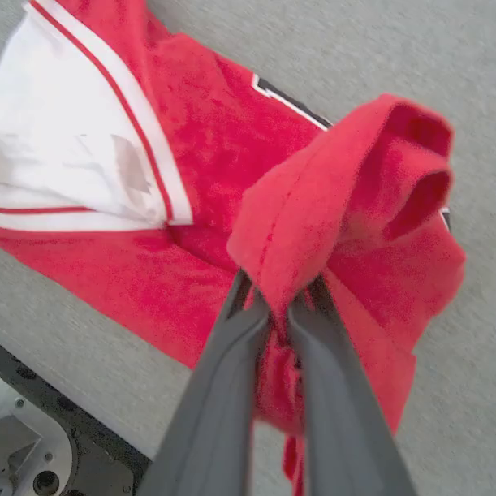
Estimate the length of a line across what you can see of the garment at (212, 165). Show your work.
Physical size: about 15.2 cm
Endpoints: (125, 326), (261, 78)
Size in pixels = sqrt((261 - 125)^2 + (326 - 78)^2) = 283 px
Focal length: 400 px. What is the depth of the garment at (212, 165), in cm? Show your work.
Depth = focal length * physical size / size in pixels = 400 * 15.2 / 283 = 21.5 cm
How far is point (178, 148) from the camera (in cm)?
20.9
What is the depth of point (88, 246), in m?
0.211
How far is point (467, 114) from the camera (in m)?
0.221
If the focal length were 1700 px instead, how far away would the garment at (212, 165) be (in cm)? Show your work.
Depth = focal length * physical size / size in pixels = 1700 * 15.2 / 283 = 91.3 cm
